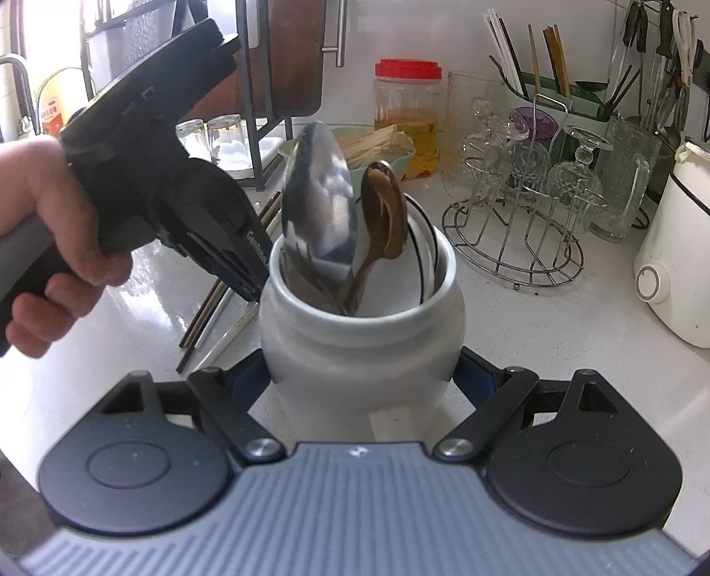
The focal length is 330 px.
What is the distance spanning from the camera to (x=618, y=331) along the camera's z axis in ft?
0.78

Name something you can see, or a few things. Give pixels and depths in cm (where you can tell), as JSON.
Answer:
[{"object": "brown spoon", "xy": [384, 213], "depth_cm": 10.0}, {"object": "white jar", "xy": [362, 323]}, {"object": "large metal spoon", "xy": [317, 195], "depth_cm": 9.1}]

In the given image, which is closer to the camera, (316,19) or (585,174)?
(585,174)

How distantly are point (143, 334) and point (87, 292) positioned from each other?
13.8 cm

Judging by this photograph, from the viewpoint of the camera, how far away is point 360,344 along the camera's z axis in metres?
0.09

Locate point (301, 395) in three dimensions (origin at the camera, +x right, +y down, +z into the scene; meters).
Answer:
(-0.018, 0.039, 0.099)

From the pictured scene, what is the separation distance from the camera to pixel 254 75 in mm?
395

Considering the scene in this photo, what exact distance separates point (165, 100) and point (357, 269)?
11.1cm

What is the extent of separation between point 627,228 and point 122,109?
49.1 cm

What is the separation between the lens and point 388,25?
0.39m

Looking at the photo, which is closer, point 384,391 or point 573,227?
point 384,391

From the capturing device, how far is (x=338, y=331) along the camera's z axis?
0.276 ft

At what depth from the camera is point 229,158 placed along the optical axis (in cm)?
45.0

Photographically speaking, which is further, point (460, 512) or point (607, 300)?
point (607, 300)

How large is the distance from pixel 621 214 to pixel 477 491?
0.39m

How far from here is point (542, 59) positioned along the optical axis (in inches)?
14.61

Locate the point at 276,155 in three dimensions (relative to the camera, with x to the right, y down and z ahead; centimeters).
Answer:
(-12.9, -18.3, 48.1)

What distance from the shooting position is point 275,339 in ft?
0.32
